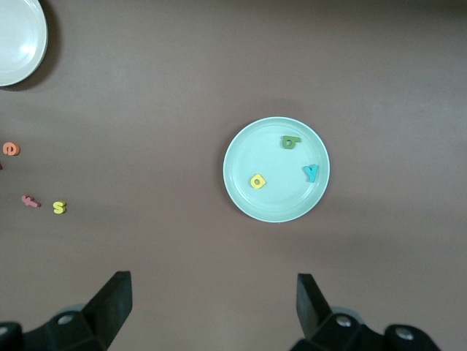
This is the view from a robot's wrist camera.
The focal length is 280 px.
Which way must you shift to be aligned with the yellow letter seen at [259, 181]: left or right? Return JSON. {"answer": "right"}
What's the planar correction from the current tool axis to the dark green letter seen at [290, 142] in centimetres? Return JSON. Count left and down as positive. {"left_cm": -11.7, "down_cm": -8.0}
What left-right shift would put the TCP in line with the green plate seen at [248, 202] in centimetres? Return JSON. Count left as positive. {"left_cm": -4.0}
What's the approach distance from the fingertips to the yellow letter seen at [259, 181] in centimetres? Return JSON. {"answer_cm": 38.6}
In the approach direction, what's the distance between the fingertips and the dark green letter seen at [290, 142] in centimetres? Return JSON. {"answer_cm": 38.0}
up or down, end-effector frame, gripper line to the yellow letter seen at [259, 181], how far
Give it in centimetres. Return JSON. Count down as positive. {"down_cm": -0.5}
